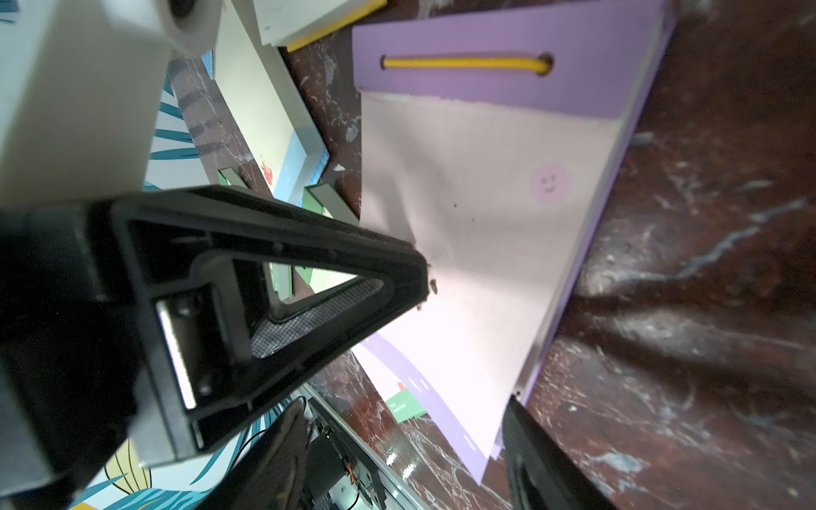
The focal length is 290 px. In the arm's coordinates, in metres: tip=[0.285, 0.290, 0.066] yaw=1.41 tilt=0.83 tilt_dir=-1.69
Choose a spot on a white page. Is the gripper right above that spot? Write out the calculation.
White page: at (460, 163)
Going straight down, the gripper lands at: (469, 353)
Gap right in the picture ≈ -0.014 m
Gap up in the picture ≈ 0.069 m
Picture right, in the arm's axes = (cos(yaw), sin(yaw)) = (cos(1.41), sin(1.41)) = (0.160, 0.987)
Picture up, in the arm's axes = (-sin(yaw), cos(yaw)) = (-0.987, 0.160)
Move = gap right × picture right + gap up × picture up = -0.014 × (0.160, 0.987) + 0.069 × (-0.987, 0.160) = (-0.070, -0.003) m
New position = tip + move = (0.285, 0.290) + (-0.070, -0.003) = (0.215, 0.287) m
Distance to move = √((-0.070)² + (-0.003)²) = 0.070 m
Lined up (within 0.02 m)? 0.070 ≥ 0.02, so no
